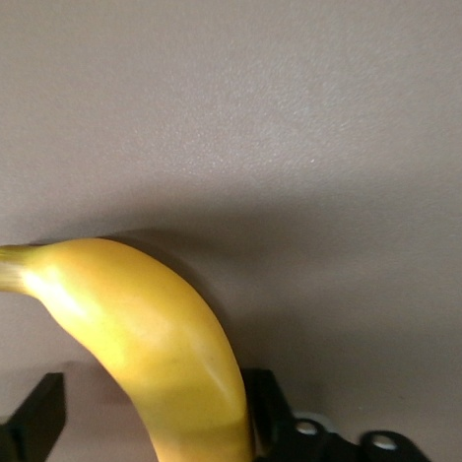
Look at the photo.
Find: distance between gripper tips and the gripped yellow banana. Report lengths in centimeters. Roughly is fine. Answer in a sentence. The gripped yellow banana is 6 centimetres away.
